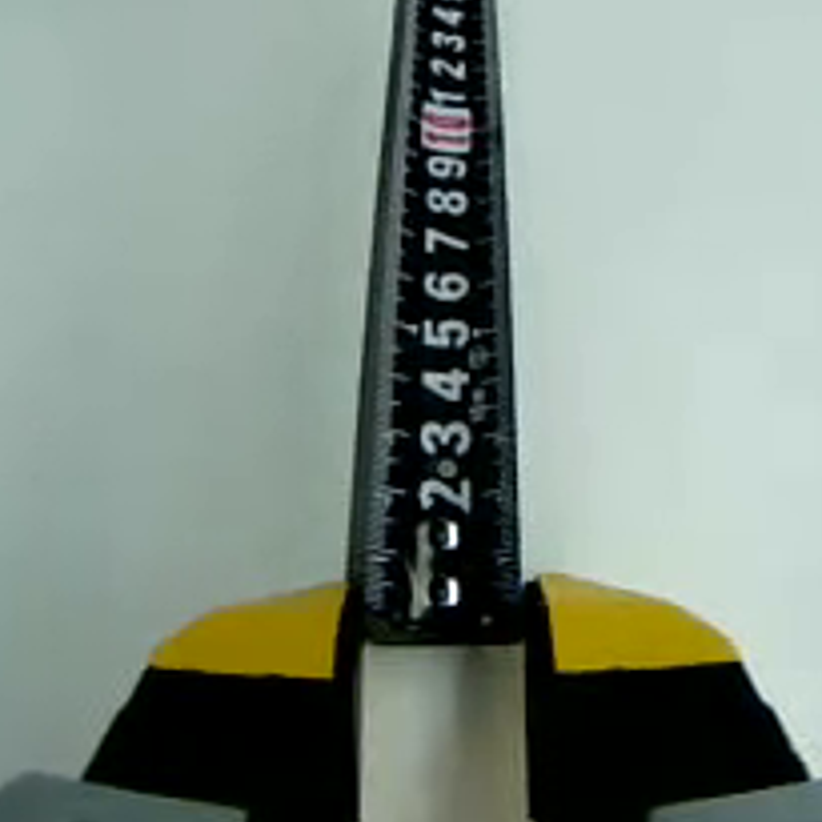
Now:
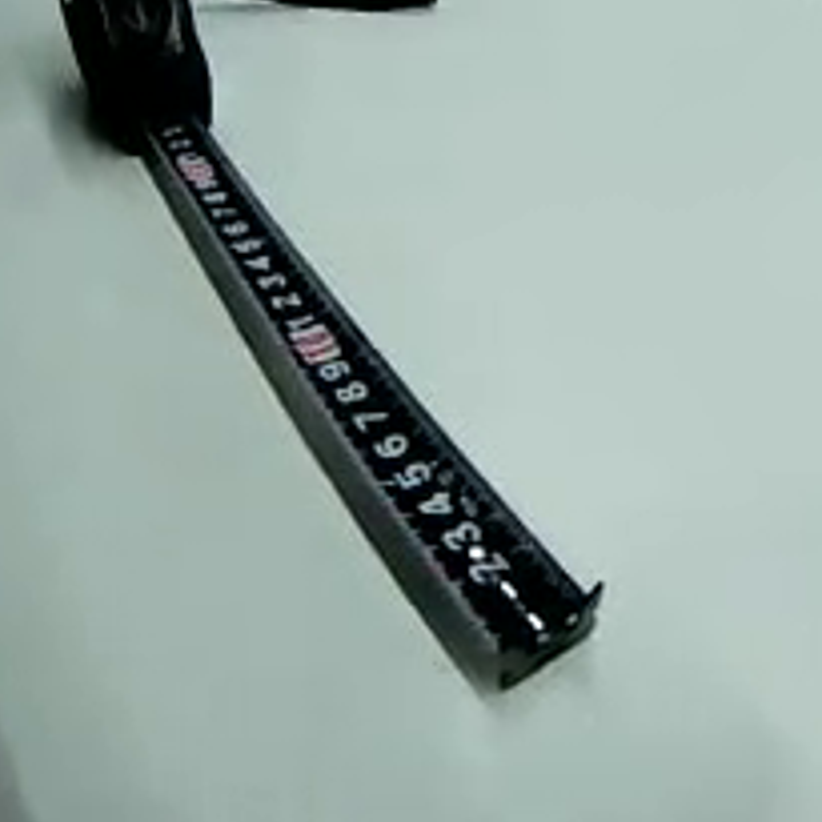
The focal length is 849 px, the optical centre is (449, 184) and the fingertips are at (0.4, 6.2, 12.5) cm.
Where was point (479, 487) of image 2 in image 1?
[501, 389]
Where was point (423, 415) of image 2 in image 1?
[503, 266]
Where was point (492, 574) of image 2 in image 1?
[445, 504]
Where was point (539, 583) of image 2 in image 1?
[485, 550]
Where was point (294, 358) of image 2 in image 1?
[411, 135]
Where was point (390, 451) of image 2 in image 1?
[442, 291]
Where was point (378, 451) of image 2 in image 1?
[428, 285]
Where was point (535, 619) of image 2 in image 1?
[448, 592]
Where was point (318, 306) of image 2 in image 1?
[479, 90]
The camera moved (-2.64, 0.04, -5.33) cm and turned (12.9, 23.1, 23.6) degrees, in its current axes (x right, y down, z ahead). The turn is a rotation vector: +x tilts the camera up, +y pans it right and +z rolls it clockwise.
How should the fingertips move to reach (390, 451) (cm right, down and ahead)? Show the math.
In image 1: (442, 291)
Lens distortion: small
Corrected for the turn = (442, 291) rotated by (-12.9, -23.1, -23.6) degrees = (172, 578)
Disparity in x = 172 - 390 = -218 px
Pixels from centre = 172 - 449 = -277 px
Depth = (focal length * move right - pixels from centre * move ahead) / disparity = (849 * (-2.64) - (-277) * (-5.33)) / (-218) = (-2241.36 - 1476.41) / (-218) = -3717.77 / (-218) = 17.1 cm
Right of the camera ~ -1.2 cm
Down from the camera ~ 5.6 cm
From the fingertips = (right, down, depth) - fingertips = (-1.2, 5.6, 17.1) - (0.4, 6.2, 12.5) = (-1.6, -0.6, 4.6) cm
Would the fingertips close on that exact spot? no
